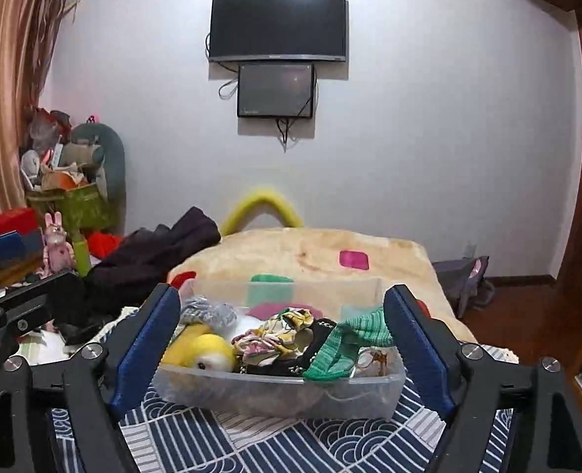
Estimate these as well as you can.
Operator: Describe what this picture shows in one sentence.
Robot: A robot gripper's jaws frame a clear plastic bin filled with cloths and other soft items on a patterned surface, with a pale wall and dark screens behind it.
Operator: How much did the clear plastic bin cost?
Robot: The photo doesn't show what the bin cost, so I can't tell.
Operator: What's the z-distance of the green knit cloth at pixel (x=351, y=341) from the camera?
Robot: 0.25 m.
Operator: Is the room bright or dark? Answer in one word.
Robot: Bright
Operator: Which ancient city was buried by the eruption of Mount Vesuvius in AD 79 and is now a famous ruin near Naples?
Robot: Pompeii
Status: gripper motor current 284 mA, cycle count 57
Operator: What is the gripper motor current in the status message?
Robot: 284 mA
